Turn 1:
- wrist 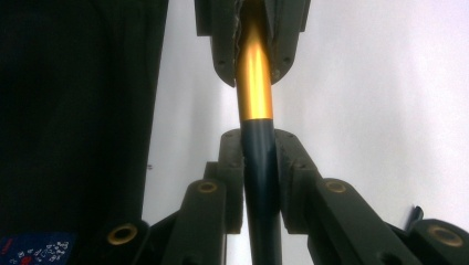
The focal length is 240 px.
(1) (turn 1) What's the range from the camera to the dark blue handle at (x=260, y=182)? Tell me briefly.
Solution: Depth: 8.1 cm.
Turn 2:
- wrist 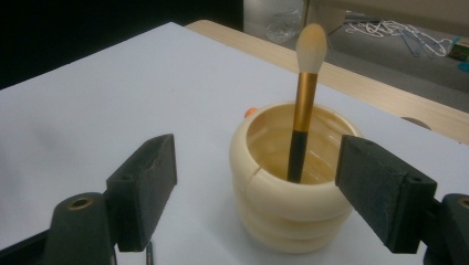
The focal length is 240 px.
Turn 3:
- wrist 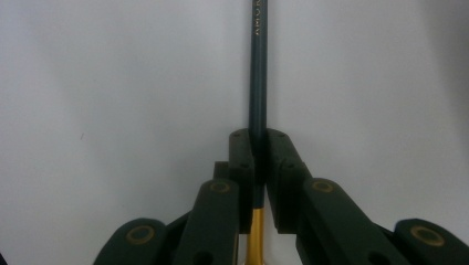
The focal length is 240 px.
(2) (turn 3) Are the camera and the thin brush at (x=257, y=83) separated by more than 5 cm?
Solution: Yes.
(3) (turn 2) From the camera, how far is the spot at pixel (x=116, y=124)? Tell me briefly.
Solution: I'd estimate 34.0 cm.
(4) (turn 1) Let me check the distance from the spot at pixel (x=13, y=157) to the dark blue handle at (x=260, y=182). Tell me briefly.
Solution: Just about 17.2 cm.
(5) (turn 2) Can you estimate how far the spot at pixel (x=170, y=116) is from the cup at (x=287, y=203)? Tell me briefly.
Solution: It comes to 24.2 cm.
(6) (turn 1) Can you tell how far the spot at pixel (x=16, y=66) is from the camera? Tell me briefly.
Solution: 17.4 cm.
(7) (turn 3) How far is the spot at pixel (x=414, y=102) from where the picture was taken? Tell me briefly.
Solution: Its depth is about 10.6 cm.
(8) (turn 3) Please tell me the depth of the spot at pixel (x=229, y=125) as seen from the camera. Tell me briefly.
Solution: About 10.7 cm.
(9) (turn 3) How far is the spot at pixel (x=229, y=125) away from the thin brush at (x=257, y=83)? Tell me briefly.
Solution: That's roughly 2.2 cm.
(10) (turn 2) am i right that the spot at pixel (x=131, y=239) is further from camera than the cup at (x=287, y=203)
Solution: No.
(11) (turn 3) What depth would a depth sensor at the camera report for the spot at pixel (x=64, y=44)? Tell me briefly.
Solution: The camera is 10.1 cm from the spot at pixel (x=64, y=44).
